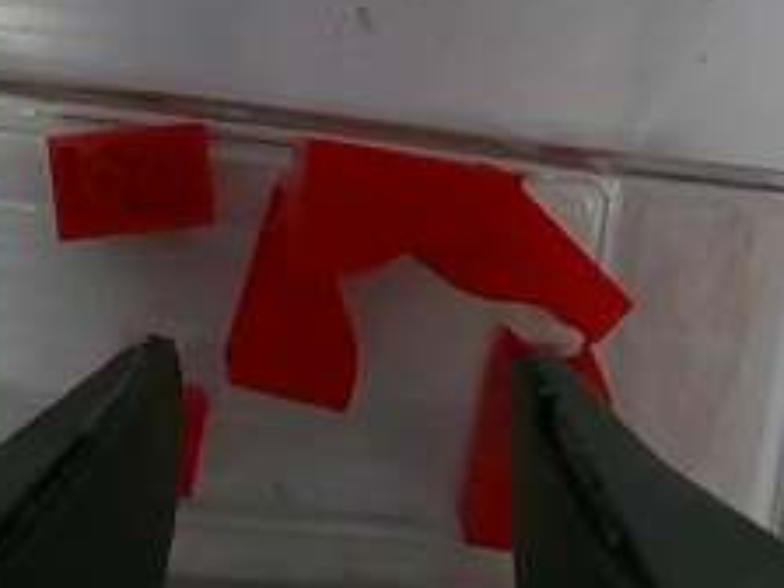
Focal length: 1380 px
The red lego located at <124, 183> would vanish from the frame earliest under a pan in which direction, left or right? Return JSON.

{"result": "right"}

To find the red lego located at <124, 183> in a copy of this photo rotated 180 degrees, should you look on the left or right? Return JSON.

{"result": "right"}

